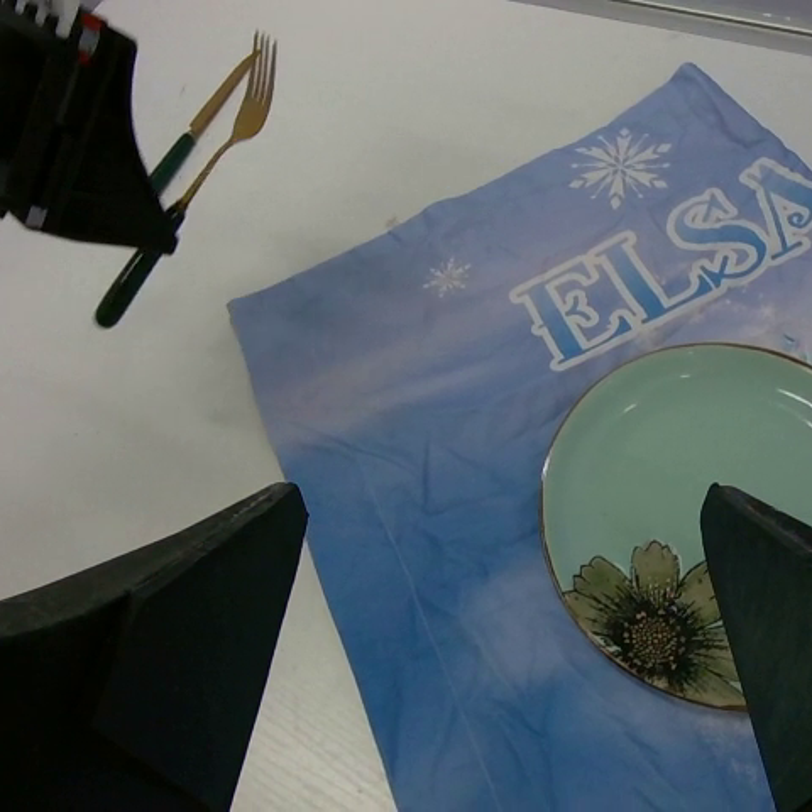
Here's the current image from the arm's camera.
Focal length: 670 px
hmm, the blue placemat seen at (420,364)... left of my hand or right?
left
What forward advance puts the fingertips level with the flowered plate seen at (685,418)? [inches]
7
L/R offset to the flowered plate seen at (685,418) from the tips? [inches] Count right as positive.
4
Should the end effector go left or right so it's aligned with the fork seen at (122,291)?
left
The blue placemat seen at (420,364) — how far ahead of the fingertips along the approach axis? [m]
0.23
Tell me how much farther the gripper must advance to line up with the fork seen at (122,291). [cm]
22
